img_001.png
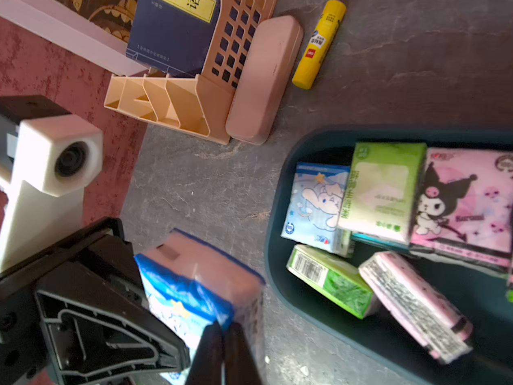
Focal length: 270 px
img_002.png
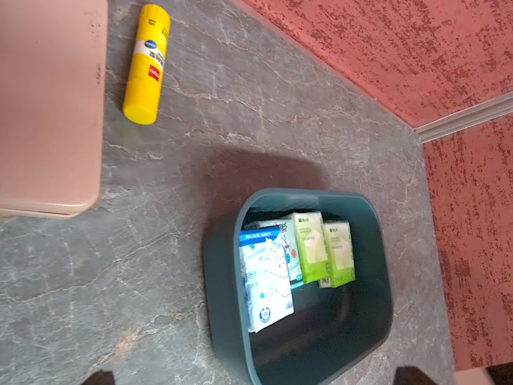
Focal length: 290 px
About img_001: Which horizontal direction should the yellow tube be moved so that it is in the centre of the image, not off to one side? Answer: Left
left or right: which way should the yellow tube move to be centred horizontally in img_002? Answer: Right
